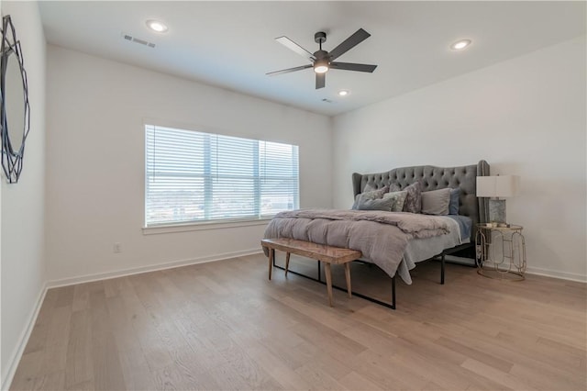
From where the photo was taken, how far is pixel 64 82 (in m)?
3.06

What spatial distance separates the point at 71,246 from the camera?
3.07 meters

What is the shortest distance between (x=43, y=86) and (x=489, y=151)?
5.40 meters

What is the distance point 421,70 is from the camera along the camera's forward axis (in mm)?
3697

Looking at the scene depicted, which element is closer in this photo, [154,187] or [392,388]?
[392,388]

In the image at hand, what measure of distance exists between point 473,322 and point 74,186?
4.21 meters

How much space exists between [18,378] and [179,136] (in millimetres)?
3085

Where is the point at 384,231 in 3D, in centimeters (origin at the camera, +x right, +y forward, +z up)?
(81, 236, -32)

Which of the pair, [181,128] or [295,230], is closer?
[295,230]

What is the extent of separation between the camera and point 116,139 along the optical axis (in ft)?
11.1

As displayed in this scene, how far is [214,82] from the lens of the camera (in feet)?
13.2

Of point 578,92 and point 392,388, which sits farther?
point 578,92

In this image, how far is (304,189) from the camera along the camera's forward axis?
5.47m

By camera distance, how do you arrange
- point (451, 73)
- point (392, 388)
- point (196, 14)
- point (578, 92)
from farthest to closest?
point (451, 73) → point (578, 92) → point (196, 14) → point (392, 388)

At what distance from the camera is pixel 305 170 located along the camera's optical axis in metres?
5.50

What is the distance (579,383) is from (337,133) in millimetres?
5068

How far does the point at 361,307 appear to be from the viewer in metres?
2.35

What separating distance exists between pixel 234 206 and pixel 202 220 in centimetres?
59

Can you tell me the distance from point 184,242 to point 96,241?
3.41ft

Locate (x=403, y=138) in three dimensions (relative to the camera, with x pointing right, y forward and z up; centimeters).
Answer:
(191, 465, 100)

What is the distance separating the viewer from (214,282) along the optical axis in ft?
10.1

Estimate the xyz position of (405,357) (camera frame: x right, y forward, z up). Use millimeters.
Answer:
(678, 1606, -977)

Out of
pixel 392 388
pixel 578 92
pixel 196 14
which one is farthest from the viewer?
pixel 578 92
